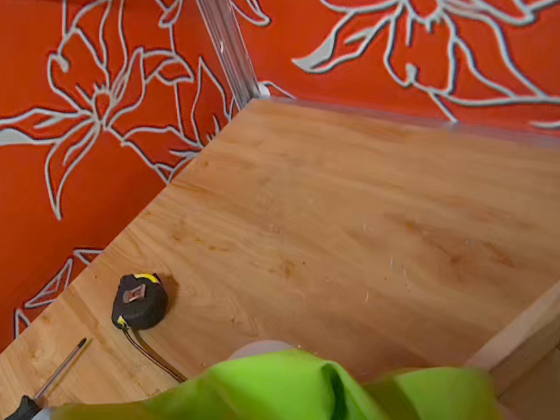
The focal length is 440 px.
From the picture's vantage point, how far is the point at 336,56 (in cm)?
70.5

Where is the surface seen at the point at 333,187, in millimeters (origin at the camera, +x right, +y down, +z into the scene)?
(59, -24, 614)

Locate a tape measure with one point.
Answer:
(139, 301)

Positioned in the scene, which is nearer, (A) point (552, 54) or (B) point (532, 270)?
(B) point (532, 270)

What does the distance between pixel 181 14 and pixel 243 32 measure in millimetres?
111

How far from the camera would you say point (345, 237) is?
551 mm

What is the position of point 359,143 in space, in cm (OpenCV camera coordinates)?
(9.4, -7.9, 65.7)

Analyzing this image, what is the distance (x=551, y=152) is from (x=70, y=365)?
58.5cm

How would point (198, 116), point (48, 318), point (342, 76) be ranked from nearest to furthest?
point (48, 318) → point (342, 76) → point (198, 116)

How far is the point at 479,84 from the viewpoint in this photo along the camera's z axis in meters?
0.611

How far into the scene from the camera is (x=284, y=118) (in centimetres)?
75.8

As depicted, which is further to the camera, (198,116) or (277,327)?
(198,116)

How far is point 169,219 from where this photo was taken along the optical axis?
0.678m

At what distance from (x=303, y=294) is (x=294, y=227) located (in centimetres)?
9.9

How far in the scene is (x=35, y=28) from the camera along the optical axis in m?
0.558

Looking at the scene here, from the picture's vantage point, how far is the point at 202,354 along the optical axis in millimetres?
488

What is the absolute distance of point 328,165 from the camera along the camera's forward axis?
64.7cm

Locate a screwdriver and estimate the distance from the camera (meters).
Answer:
[47, 385], 0.510 meters

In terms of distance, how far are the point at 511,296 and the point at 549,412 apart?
99 mm
